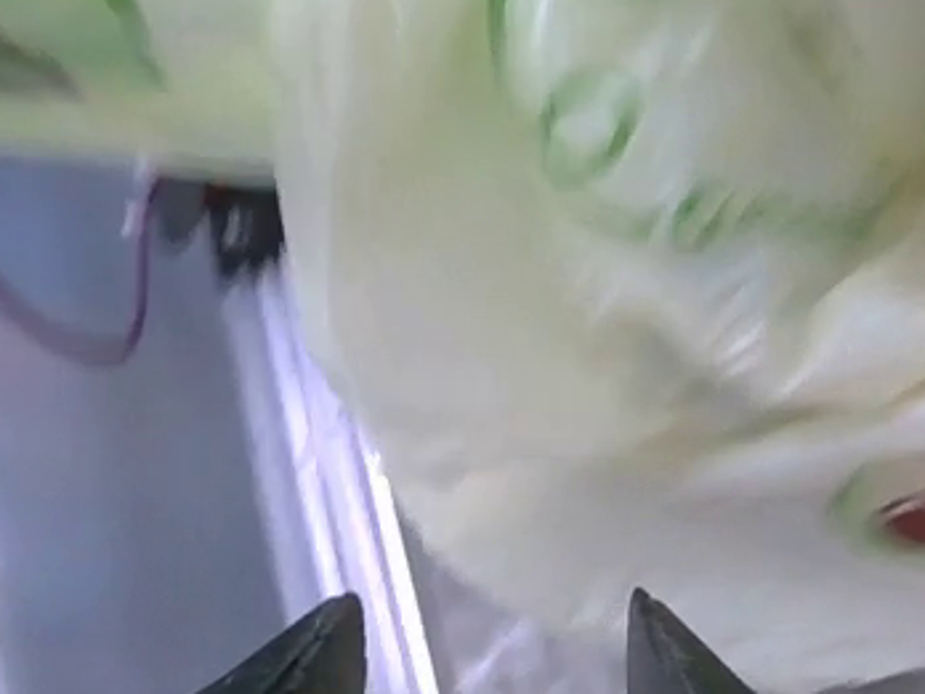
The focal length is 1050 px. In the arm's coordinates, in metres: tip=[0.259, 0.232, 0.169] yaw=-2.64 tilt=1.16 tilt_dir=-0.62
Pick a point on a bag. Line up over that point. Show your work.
Bag: pixel (835, 256)
Going straight down, the gripper lands at: (843, 613)
Offset right in the image ≈ 0.033 m
Offset up in the image ≈ 0.055 m
Image right, in the arm's axes = (cos(yaw), sin(yaw)) = (cos(-2.64), sin(-2.64)) = (-0.877, -0.481)
Image up, in the arm's axes = (-sin(yaw), cos(yaw)) = (0.481, -0.877)
Move = offset right · image right + offset up · image up = 0.033 · (-0.877, -0.481) + 0.055 · (0.481, -0.877) = (-0.002, -0.064) m
New position = tip + move = (0.259, 0.232) + (-0.002, -0.064) = (0.257, 0.168) m
Length of the move = √((-0.002)² + (-0.064)²) = 0.064 m
Lined up before the move (within 0.02 m)? 0.064 ≥ 0.02, so no
